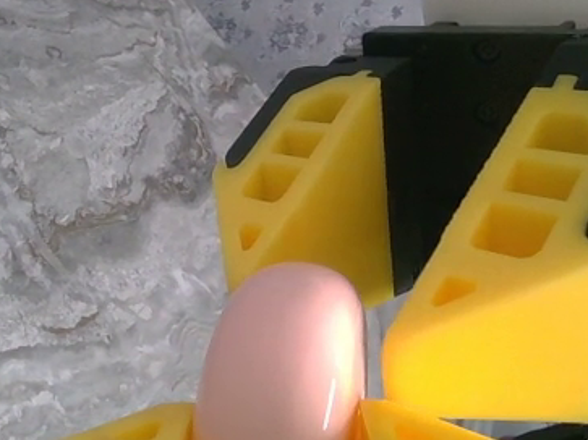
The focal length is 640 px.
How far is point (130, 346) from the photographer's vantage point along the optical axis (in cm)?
38.5

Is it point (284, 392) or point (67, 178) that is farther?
point (67, 178)

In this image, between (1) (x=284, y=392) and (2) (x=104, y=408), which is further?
(2) (x=104, y=408)

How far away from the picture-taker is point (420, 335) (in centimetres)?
8.7

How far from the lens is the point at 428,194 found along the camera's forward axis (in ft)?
0.515

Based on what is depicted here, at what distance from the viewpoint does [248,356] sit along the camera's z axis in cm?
7.9

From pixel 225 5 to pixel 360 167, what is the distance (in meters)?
0.671

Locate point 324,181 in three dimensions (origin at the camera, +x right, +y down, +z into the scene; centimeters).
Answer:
(0.6, -0.7, 12.1)

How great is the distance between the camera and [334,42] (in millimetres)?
726

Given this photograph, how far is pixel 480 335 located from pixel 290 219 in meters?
0.039

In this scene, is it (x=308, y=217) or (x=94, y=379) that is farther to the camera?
(x=94, y=379)

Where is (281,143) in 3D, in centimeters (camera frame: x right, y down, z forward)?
(-0.3, -1.6, 12.9)

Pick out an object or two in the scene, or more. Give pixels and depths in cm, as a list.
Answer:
- case [282,392]: 7.6 cm

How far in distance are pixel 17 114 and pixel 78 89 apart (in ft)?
0.217

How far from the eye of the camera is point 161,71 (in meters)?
0.556

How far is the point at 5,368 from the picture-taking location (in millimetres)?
319

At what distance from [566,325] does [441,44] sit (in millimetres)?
75

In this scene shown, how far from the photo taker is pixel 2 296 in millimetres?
336
